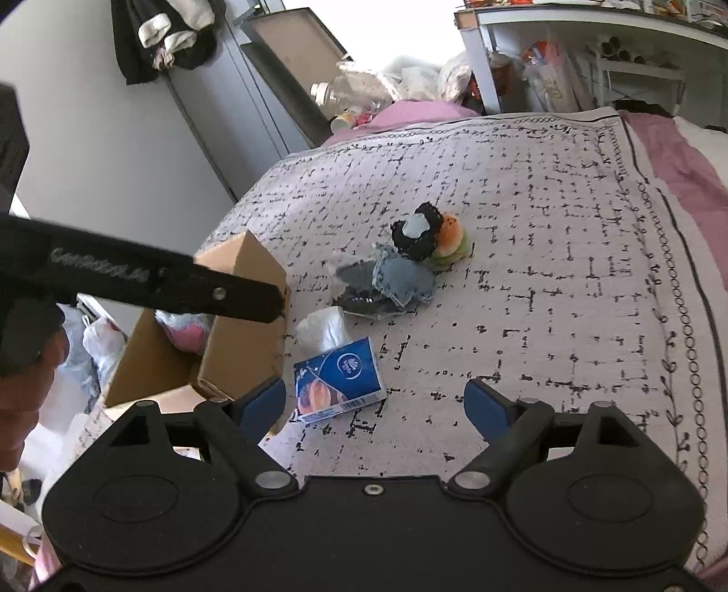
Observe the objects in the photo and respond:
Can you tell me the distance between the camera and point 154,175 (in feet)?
4.198

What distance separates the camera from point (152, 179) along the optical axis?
127.2 centimetres

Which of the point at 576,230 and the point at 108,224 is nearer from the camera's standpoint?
the point at 576,230

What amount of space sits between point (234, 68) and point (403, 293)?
4.669 feet

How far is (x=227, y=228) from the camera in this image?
23.82 inches

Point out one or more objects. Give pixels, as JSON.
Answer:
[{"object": "window", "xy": [387, 27]}]

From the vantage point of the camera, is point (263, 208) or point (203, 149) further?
point (203, 149)

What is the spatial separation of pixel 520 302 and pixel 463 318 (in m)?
0.052

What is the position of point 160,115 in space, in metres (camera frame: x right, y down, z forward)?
(-1.042, -0.899, 1.233)

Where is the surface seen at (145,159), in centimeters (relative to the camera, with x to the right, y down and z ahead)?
(-106.6, -65.4, 121.7)

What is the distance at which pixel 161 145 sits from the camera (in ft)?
4.200

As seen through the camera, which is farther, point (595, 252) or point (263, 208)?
point (263, 208)

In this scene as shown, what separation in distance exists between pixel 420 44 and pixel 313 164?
669 millimetres

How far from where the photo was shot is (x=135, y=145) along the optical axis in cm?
115.3

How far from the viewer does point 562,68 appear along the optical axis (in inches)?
25.71

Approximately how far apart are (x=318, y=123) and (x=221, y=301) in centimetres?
89.4

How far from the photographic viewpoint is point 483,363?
250 millimetres

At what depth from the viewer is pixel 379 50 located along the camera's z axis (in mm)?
948
